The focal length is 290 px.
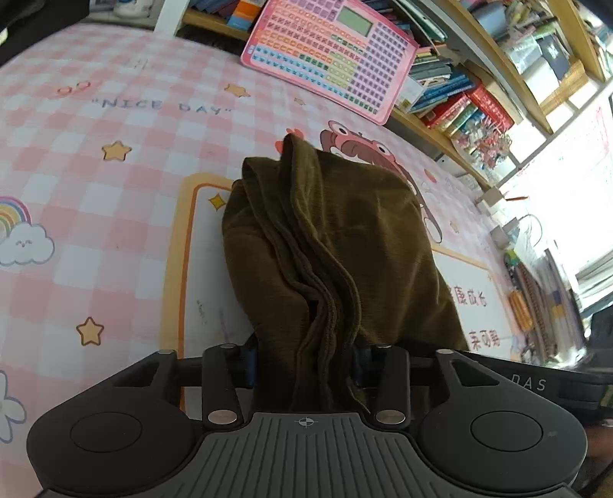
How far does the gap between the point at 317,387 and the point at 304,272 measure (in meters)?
0.054

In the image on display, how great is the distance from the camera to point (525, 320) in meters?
0.413

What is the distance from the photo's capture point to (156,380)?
2.82 inches

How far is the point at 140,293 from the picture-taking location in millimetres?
141

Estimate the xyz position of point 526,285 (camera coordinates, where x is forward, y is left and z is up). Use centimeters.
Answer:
(50.7, -49.3, -4.7)

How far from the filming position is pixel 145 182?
178 millimetres

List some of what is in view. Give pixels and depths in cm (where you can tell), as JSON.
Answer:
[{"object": "desk", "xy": [114, 184], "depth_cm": 16.2}, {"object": "garment", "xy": [329, 245]}]

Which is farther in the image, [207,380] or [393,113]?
[393,113]

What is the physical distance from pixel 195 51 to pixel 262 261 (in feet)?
1.321

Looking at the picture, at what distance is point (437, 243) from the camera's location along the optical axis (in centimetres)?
36.8

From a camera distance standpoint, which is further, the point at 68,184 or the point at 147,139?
the point at 147,139

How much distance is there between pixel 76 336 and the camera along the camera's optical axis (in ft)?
0.356

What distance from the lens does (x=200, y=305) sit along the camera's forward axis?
0.158 meters

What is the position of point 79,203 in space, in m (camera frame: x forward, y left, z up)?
(0.141, 0.149, 0.040)

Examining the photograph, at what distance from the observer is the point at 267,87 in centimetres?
35.9

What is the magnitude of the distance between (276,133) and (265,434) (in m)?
0.306

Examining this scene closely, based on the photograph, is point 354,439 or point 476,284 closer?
point 354,439

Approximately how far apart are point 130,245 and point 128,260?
0.036 feet
